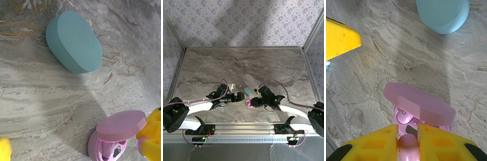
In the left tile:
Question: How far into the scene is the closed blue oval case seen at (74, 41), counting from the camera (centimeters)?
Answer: Approximately 13.4 cm.

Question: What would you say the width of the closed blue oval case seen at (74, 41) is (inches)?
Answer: Approximately 2.2 in.

